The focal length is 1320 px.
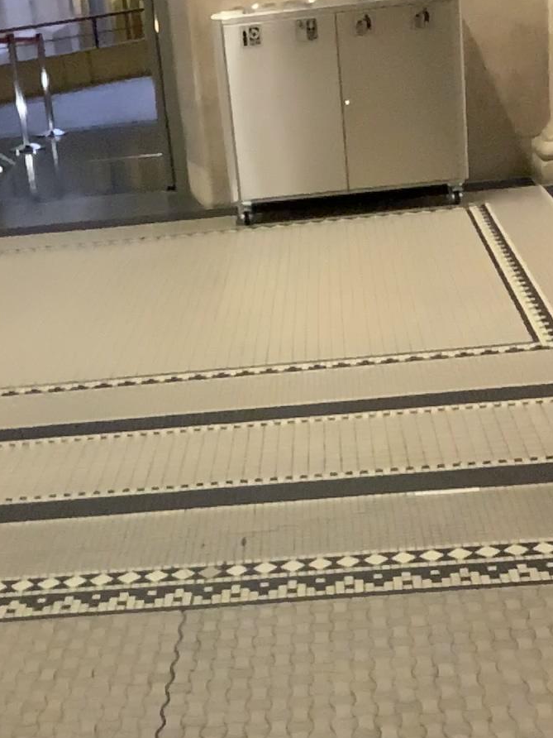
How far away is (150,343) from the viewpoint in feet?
15.6

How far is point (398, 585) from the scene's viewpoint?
2858mm

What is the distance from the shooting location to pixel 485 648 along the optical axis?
2572 millimetres

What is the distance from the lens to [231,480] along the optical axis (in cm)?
350

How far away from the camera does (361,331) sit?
4.70m

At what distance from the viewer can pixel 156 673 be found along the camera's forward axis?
2.61 m

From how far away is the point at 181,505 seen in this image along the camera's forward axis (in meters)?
3.39

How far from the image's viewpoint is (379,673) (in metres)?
2.52
